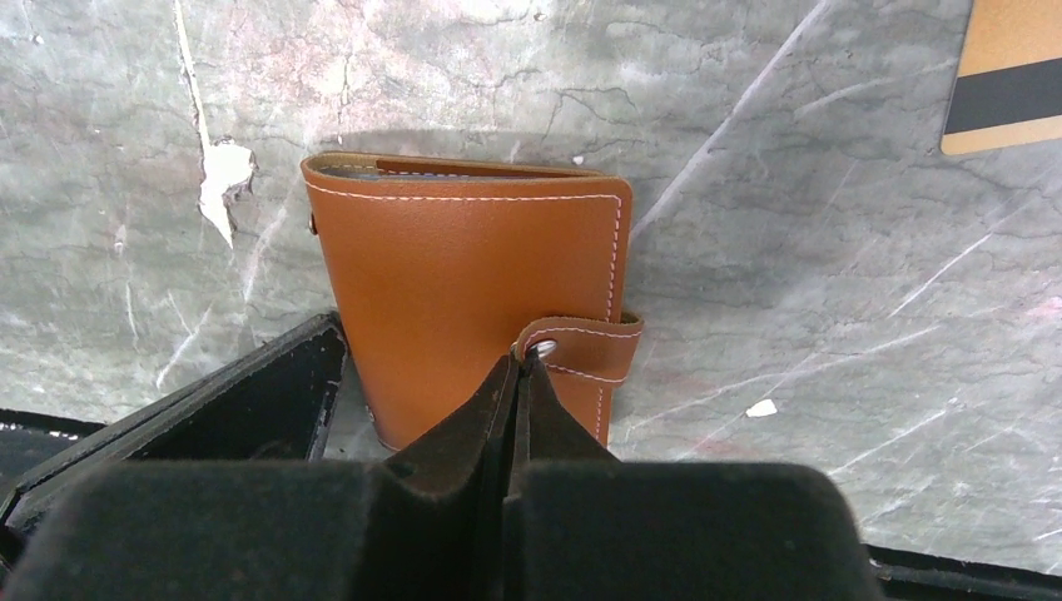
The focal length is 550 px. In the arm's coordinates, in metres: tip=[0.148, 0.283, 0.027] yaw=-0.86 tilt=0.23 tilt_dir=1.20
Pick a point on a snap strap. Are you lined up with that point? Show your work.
Snap strap: at (589, 344)
Spot straight below the gripper: (529, 319)
Offset right in the picture ≈ 0.018 m
Offset up in the picture ≈ 0.004 m
Picture right, in the arm's axes = (cos(yaw), sin(yaw)) = (cos(-0.86), sin(-0.86)) = (0.652, -0.758)
Picture up, in the arm's axes = (-sin(yaw), cos(yaw)) = (0.758, 0.652)
Move = offset right × picture right + offset up × picture up = 0.018 × (0.652, -0.758) + 0.004 × (0.758, 0.652) = (0.015, -0.011) m
Target = tip + move = (0.148, 0.283) + (0.015, -0.011) = (0.163, 0.272) m
Length of the move = √(0.015² + (-0.011)²) = 0.019 m
Lined up (within 0.02 m)? 0.019 < 0.02, so yes
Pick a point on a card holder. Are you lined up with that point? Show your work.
Card holder: at (470, 276)
Spot straight below the gripper: (529, 319)
Offset right in the picture ≈ -0.013 m
Offset up in the picture ≈ 0.027 m
Picture right, in the arm's axes = (cos(yaw), sin(yaw)) = (cos(-0.86), sin(-0.86)) = (0.652, -0.758)
Picture up, in the arm's axes = (-sin(yaw), cos(yaw)) = (0.758, 0.652)
Move = offset right × picture right + offset up × picture up = -0.013 × (0.652, -0.758) + 0.027 × (0.758, 0.652) = (0.012, 0.027) m
Target = tip + move = (0.148, 0.283) + (0.012, 0.027) = (0.160, 0.310) m
Length of the move = √(0.012² + 0.027²) = 0.030 m
Lined up (within 0.02 m)? 0.030 ≥ 0.02, so no
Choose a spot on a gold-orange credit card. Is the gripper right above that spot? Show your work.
Gold-orange credit card: at (1008, 75)
Spot straight below the gripper: (529, 319)
Offset right in the picture ≈ 0.102 m
Offset up in the picture ≈ 0.073 m
Picture right, in the arm's axes = (cos(yaw), sin(yaw)) = (cos(-0.86), sin(-0.86)) = (0.652, -0.758)
Picture up, in the arm's axes = (-sin(yaw), cos(yaw)) = (0.758, 0.652)
Move = offset right × picture right + offset up × picture up = 0.102 × (0.652, -0.758) + 0.073 × (0.758, 0.652) = (0.122, -0.030) m
Target = tip + move = (0.148, 0.283) + (0.122, -0.030) = (0.270, 0.253) m
Length of the move = √(0.122² + (-0.030)²) = 0.126 m
Lined up (within 0.02 m)? 0.126 ≥ 0.02, so no
